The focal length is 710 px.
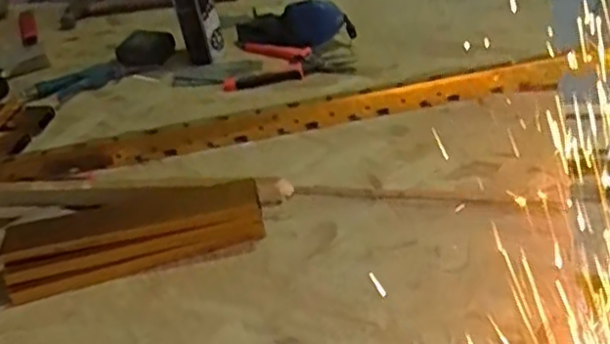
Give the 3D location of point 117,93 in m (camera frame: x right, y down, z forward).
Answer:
(-0.303, -0.127, 1.145)

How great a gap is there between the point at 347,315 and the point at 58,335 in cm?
32.2

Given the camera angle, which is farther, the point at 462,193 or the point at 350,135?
the point at 350,135

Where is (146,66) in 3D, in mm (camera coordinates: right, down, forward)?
(-271, -179, 1205)

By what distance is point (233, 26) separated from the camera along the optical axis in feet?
3.92

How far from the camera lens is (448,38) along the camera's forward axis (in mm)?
1151

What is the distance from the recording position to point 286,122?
3.203 feet

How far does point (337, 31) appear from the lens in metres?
1.14

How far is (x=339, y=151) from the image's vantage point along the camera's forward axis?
3.069 ft

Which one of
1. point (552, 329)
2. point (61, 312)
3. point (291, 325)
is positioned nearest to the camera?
point (552, 329)

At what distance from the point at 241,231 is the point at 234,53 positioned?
0.43m

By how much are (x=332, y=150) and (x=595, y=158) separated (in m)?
0.33

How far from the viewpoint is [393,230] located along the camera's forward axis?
815 millimetres

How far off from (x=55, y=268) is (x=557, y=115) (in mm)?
614

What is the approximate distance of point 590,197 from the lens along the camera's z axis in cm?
77.9

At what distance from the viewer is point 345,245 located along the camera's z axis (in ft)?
2.66

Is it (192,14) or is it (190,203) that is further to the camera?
(192,14)

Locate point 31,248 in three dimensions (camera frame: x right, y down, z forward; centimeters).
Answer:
(-31.5, 8.8, 81.6)

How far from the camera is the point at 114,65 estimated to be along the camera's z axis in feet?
3.86

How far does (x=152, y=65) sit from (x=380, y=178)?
1.703 ft

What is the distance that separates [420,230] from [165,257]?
0.972 feet

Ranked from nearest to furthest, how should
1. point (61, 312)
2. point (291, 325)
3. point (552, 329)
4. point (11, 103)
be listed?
point (552, 329) → point (291, 325) → point (61, 312) → point (11, 103)

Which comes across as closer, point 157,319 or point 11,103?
point 157,319
